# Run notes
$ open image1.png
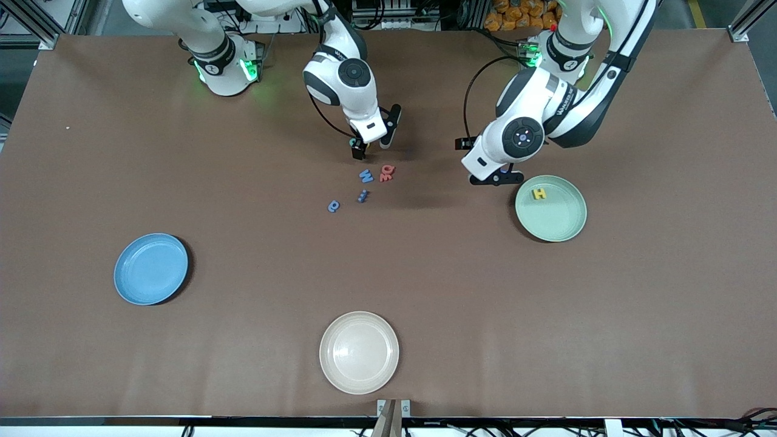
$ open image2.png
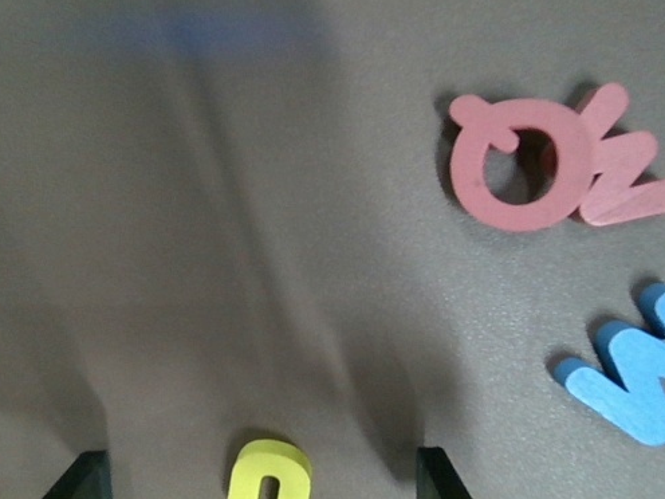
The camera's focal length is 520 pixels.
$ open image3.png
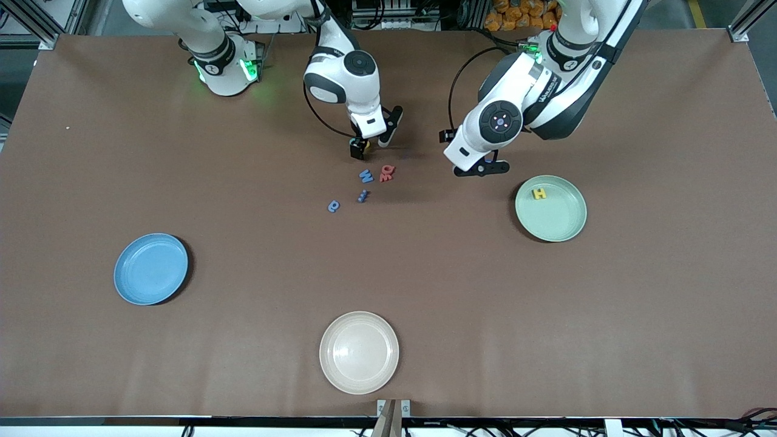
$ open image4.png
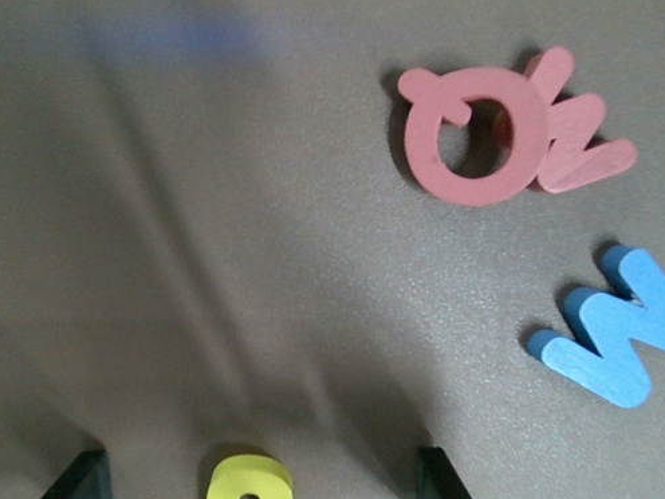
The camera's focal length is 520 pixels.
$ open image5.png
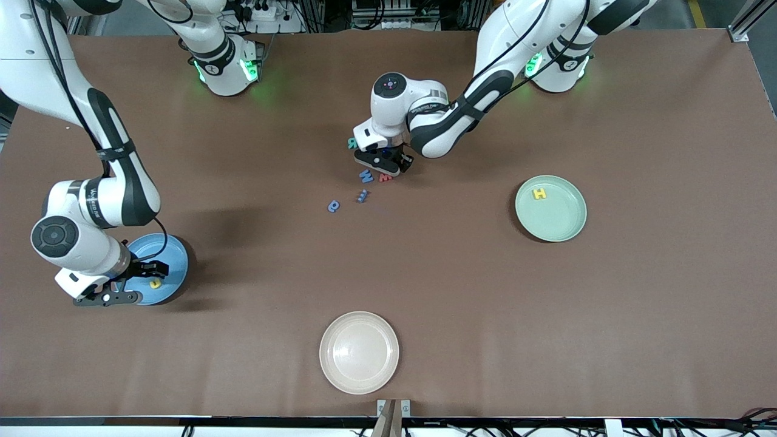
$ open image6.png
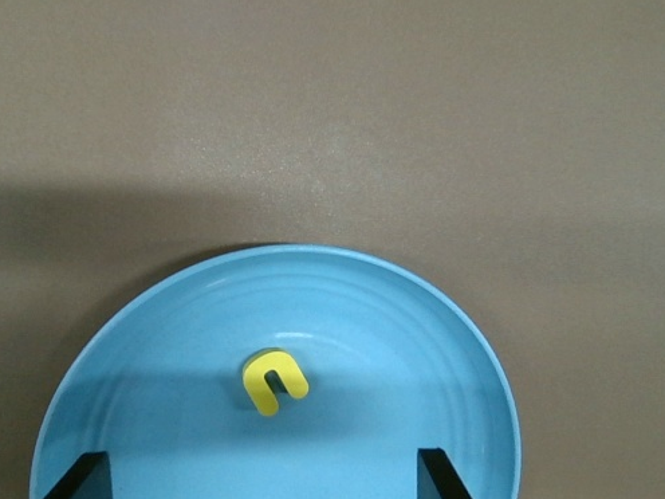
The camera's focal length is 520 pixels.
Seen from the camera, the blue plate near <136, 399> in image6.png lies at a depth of 20 cm.
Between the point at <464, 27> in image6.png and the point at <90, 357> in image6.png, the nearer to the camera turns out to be the point at <90, 357> in image6.png.
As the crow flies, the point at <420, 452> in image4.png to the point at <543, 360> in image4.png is 4 cm.
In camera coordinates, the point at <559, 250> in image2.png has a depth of 14 cm.
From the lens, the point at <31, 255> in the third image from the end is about 13 cm away.
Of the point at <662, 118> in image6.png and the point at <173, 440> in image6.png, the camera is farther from the point at <662, 118> in image6.png.
